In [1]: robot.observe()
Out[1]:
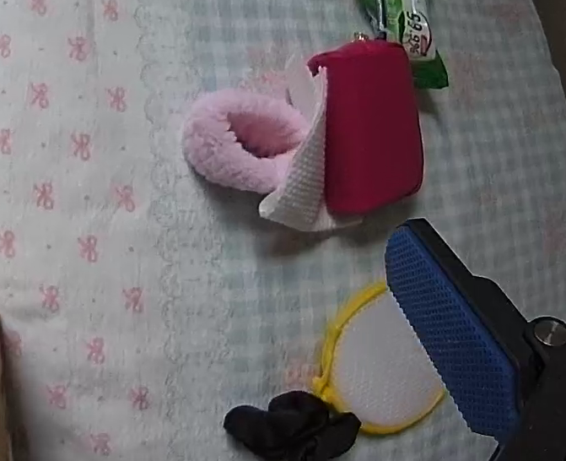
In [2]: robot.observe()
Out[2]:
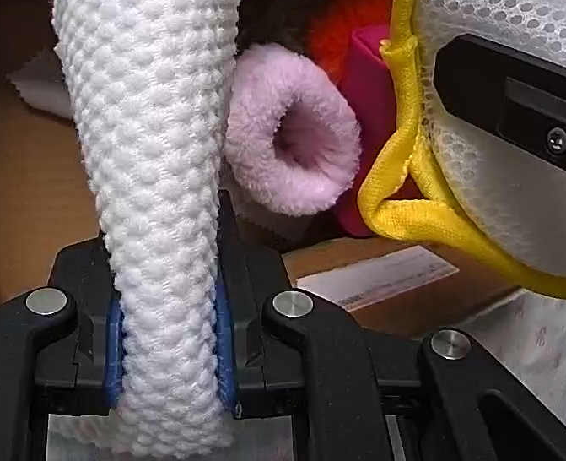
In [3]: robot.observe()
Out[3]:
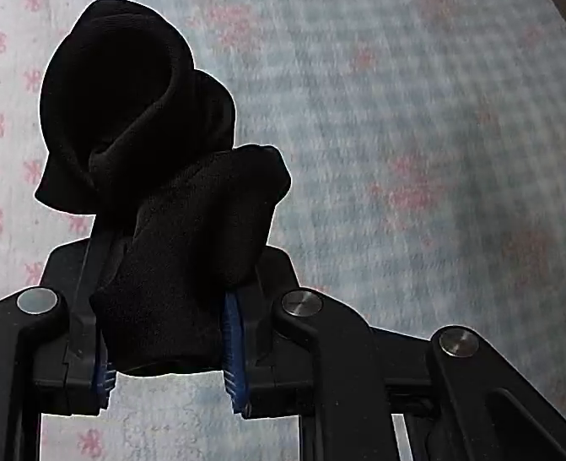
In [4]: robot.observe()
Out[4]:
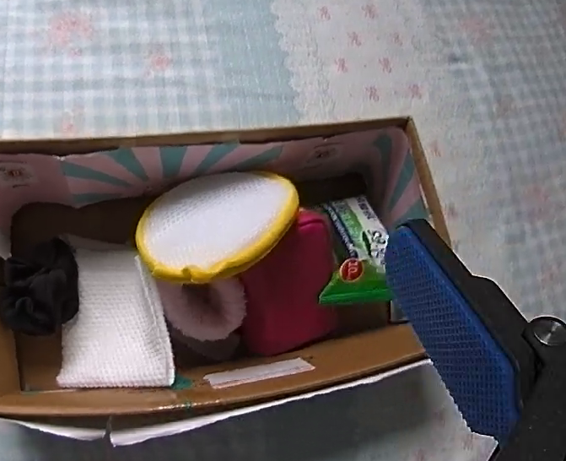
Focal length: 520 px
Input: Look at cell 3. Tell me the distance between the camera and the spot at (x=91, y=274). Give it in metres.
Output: 0.093
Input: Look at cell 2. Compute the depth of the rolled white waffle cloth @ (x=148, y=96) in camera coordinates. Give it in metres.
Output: 0.080
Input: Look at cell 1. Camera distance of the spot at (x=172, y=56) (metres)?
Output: 0.314
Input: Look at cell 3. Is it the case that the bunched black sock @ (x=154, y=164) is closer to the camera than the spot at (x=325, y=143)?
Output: Yep.
